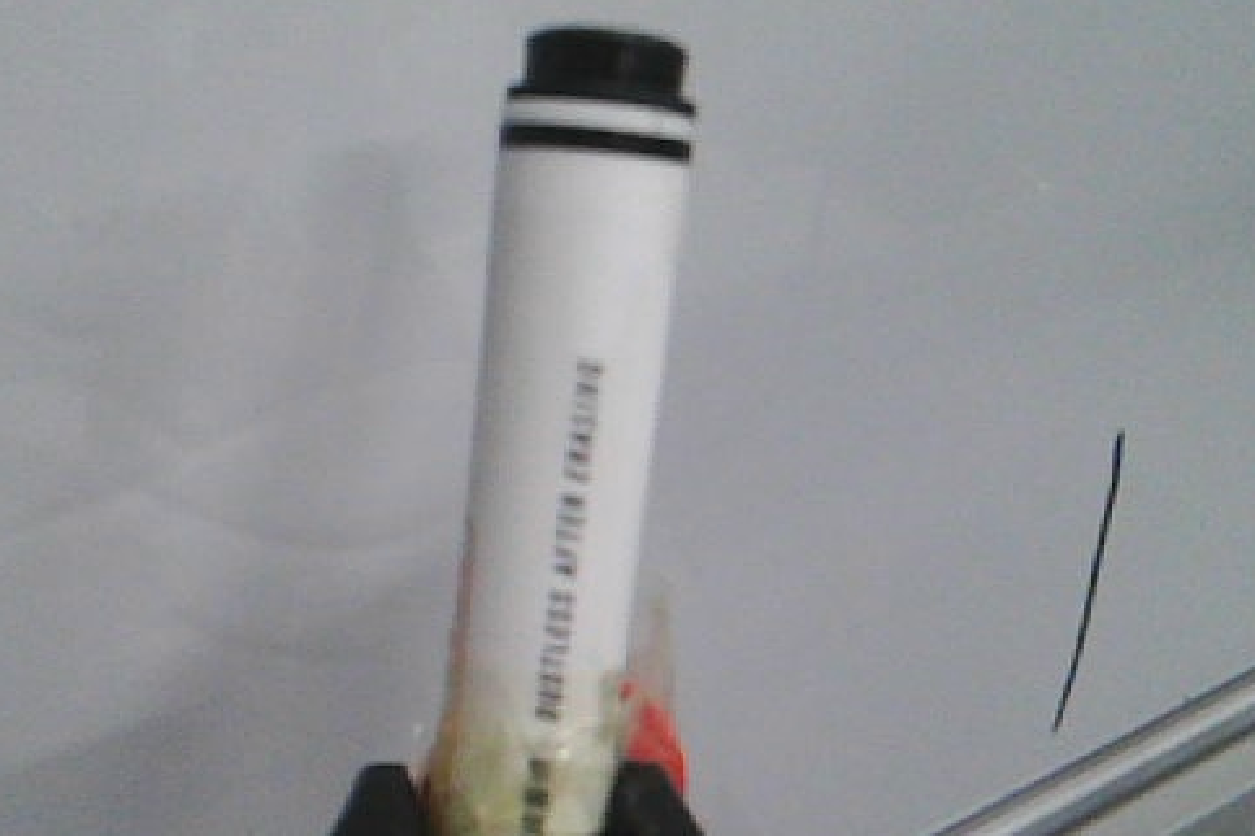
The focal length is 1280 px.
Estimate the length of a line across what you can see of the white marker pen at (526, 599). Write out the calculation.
True size ≈ 1.4 cm
Edges: (460, 592), (630, 611)
Size in pixels = √((630 - 460)² + (611 - 592)²) = 171 px
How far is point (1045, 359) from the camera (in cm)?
20.7
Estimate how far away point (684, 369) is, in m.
0.17
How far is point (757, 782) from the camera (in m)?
0.24
